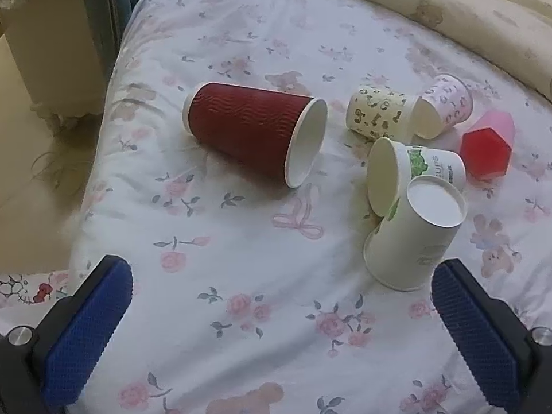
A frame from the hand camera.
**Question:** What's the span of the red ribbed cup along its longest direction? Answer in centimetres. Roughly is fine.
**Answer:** 14 cm.

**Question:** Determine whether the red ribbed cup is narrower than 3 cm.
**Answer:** Nope.

